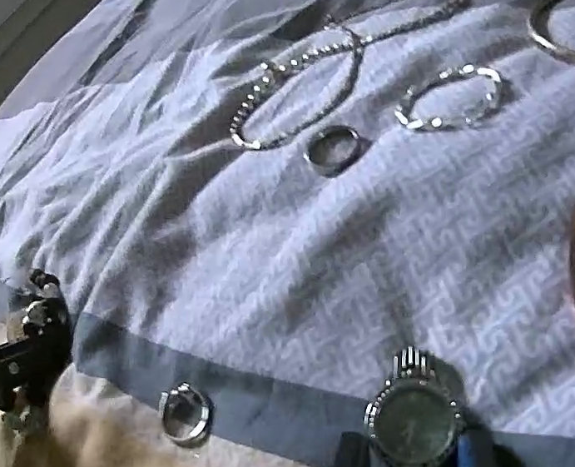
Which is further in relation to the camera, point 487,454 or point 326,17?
point 326,17

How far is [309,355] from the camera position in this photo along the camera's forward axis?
145 millimetres

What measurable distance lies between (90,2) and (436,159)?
1461mm

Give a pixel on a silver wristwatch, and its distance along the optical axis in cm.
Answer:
(418, 419), 10.9 cm

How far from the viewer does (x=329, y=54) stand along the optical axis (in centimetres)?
23.9

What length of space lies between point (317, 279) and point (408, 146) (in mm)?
55

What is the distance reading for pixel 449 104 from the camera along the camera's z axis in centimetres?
17.1

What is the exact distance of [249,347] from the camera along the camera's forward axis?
0.158 metres

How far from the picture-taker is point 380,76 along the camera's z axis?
0.666 feet

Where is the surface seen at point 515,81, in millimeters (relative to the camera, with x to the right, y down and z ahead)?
(77, -57, 163)

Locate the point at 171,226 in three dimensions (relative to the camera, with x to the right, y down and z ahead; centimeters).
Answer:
(-4.9, -0.4, 21.2)

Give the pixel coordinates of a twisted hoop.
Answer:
[451,106]

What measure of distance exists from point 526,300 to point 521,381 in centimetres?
2.1

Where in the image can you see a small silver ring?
(186, 414)

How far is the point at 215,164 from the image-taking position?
8.86 inches

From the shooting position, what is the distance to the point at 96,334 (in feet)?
0.659

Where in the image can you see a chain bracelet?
[305, 86]

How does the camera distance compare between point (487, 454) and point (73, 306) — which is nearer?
point (487, 454)

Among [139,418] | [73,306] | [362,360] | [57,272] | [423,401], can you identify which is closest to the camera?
[423,401]

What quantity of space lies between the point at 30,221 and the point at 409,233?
0.861 ft

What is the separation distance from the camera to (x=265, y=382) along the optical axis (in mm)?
149
